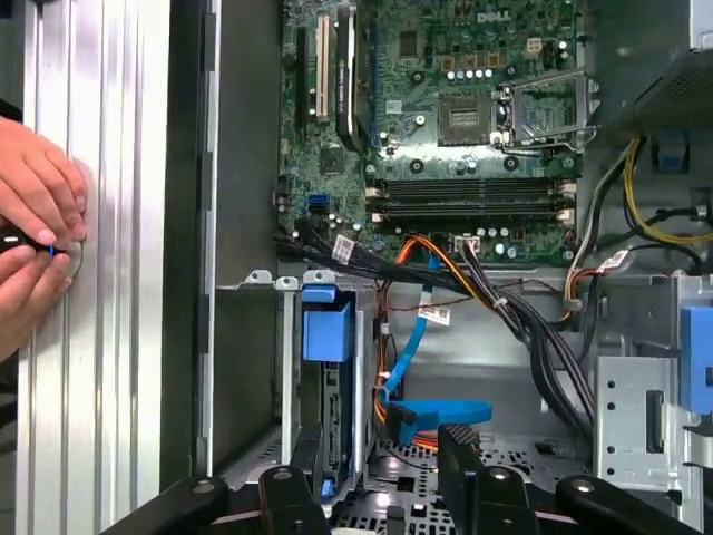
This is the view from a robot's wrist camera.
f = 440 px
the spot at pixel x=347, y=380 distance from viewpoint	24.2 centimeters
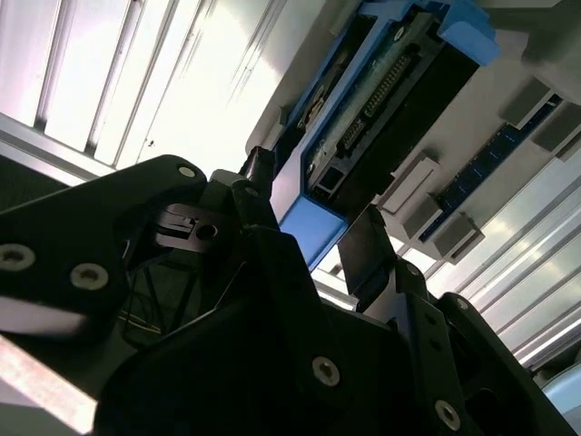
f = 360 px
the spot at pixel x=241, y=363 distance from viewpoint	6.7 centimeters
